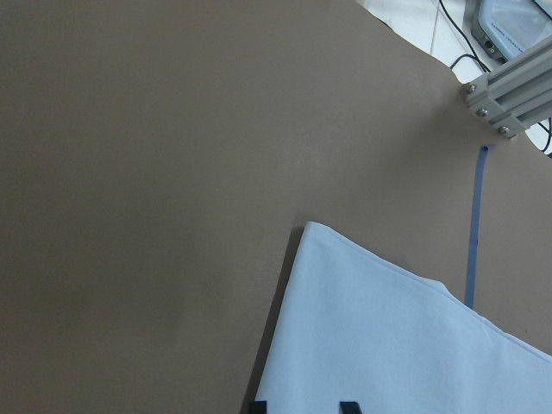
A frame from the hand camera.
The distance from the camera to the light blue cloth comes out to 26.0 centimeters.
